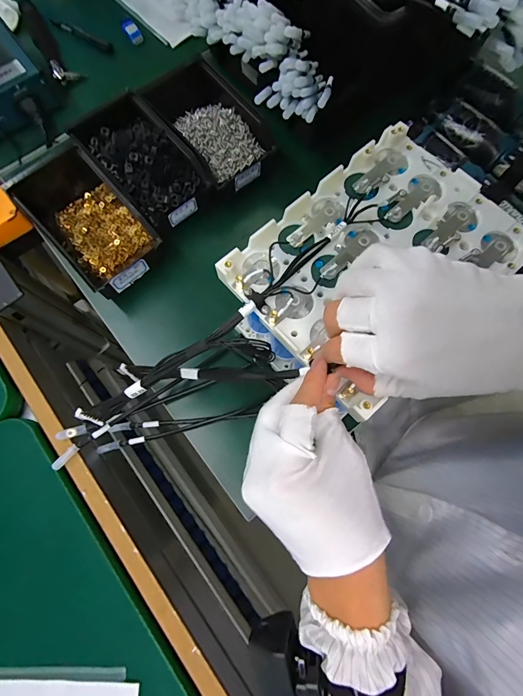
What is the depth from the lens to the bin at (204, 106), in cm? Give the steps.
Edge pixels: (167, 76), (250, 167)
Physical size parallel to the image plane: about 16.9 cm
Size in pixels = sqrt((250 - 167)^2 + (167 - 76)^2) = 123 px
Focal length: about 340 px
Depth = focal length * physical size / size in pixels = 340 * 16.9 / 123 = 46.7 cm
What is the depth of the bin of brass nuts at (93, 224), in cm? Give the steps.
Edge pixels: (36, 160), (130, 269)
Physical size parallel to the image plane: about 18.7 cm
Size in pixels = sqrt((130 - 36)^2 + (269 - 160)^2) = 144 px
Depth = focal length * physical size / size in pixels = 340 * 18.7 / 144 = 44.2 cm
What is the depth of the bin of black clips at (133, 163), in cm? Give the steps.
Edge pixels: (116, 101), (205, 201)
Physical size parallel to the image plane: about 18.0 cm
Size in pixels = sqrt((205 - 116)^2 + (201 - 101)^2) = 134 px
Depth = focal length * physical size / size in pixels = 340 * 18.0 / 134 = 45.7 cm
